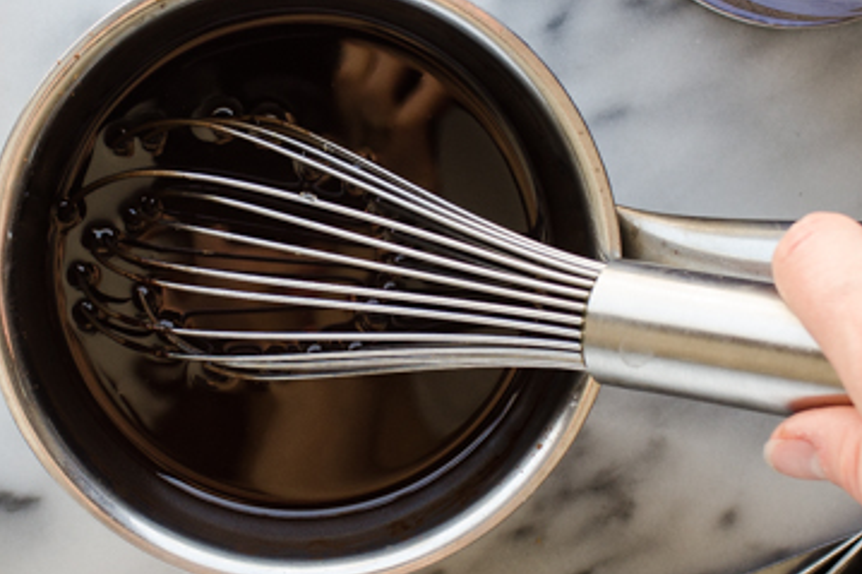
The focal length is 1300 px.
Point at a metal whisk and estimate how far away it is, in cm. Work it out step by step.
Pixel: (411, 284)
Opposite edges: (87, 234), (829, 371)
Size in the image = √((829 − 87)² + (371 − 234)²) = 755 px
Actual size ≈ 14.9 cm
Depth = focal length × actual size ÷ size in the image = 1300 × 14.9 ÷ 755 = 25.7 cm
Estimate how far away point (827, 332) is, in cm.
19.4
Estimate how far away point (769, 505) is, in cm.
30.3
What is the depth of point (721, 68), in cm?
29.3
